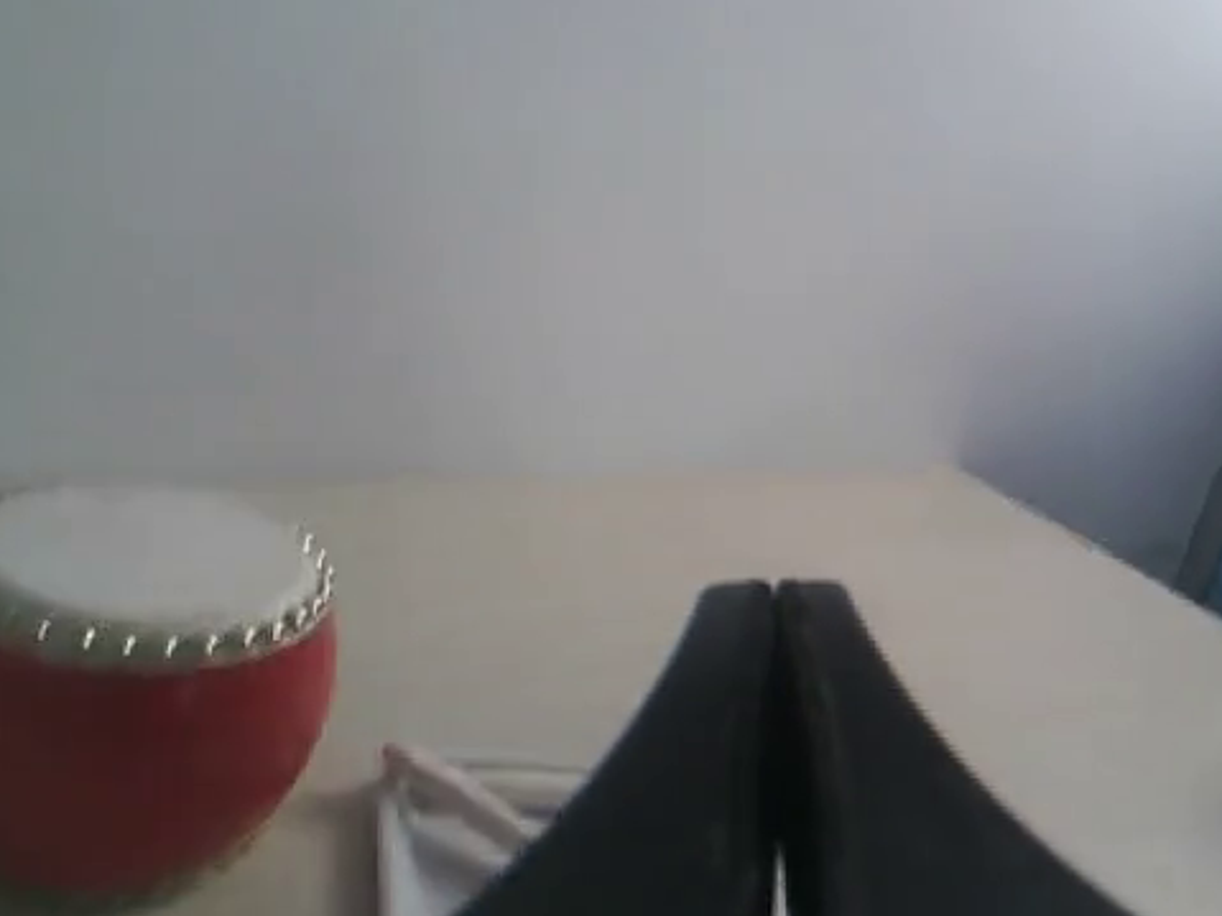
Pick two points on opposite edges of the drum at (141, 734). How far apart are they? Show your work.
Real span ≈ 13.2 cm
Opposite edges: (141, 488), (141, 891)
Apparent span = 891 − 488 = 403 px
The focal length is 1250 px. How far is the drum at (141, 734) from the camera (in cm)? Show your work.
Distance from the camera = focal length × real span ÷ apparent span = 1250 × 13.2 ÷ 403 = 40.9 cm
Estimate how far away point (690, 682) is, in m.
0.10
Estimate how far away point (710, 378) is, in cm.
93.6
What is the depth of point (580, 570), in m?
0.73
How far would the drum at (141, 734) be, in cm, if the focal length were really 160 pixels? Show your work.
Distance from the camera = focal length × real span ÷ apparent span = 160 × 13.2 ÷ 403 = 5.2 cm
